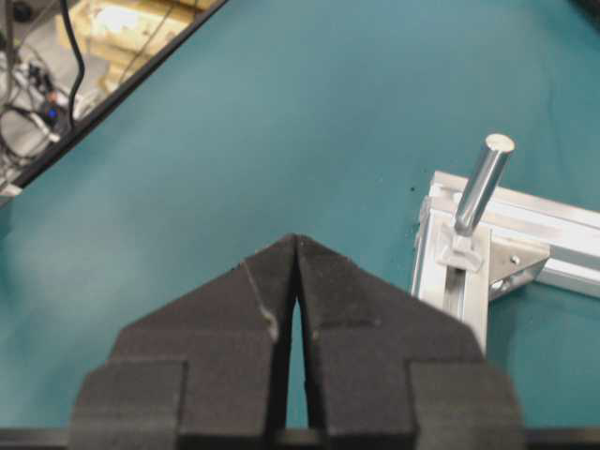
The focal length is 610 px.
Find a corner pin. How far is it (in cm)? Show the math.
Position in the image: (483, 192)
Opposite edges: (457, 232), (504, 135)
Apparent size = √((504 − 457)² + (232 − 135)²) = 108 px
Real size ≈ 4.9 cm
Depth = focal length × real size / apparent size = 610 × 4.9 / 108 = 27.7 cm
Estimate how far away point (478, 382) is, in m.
0.078
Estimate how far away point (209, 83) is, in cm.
39.6
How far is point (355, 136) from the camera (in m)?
0.380
